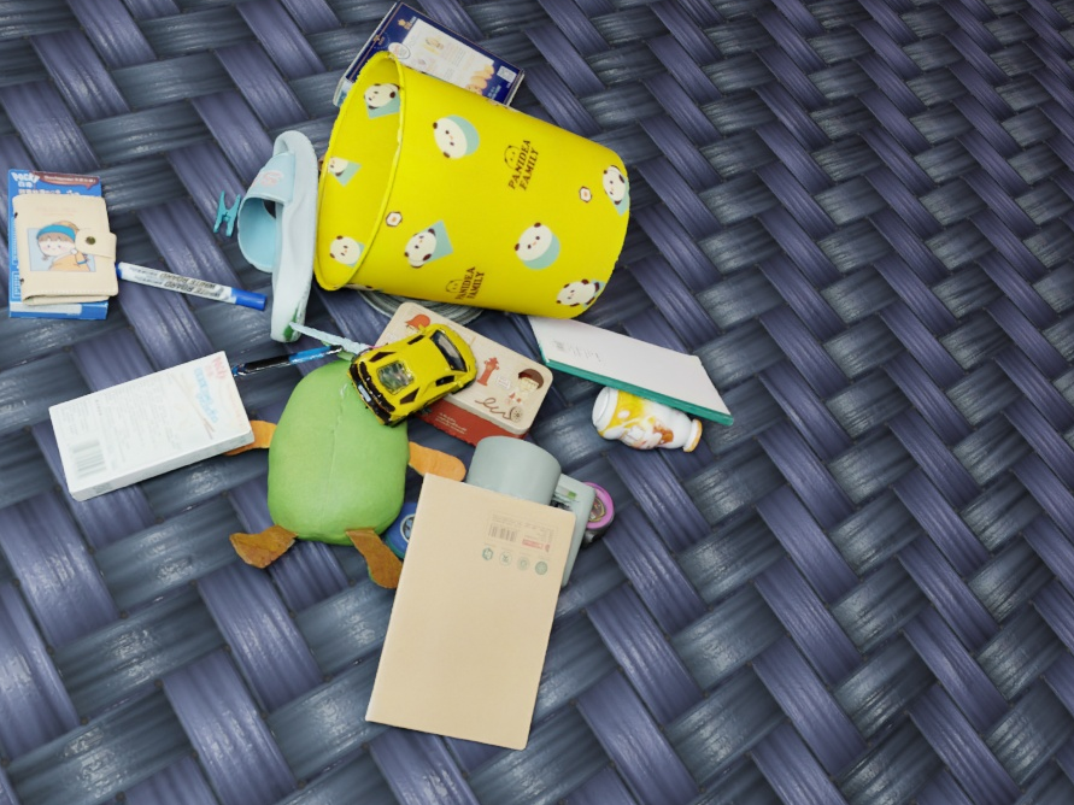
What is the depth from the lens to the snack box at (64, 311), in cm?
103.9
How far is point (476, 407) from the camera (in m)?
1.054
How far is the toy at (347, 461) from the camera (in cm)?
98.4
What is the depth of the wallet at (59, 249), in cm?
101.1
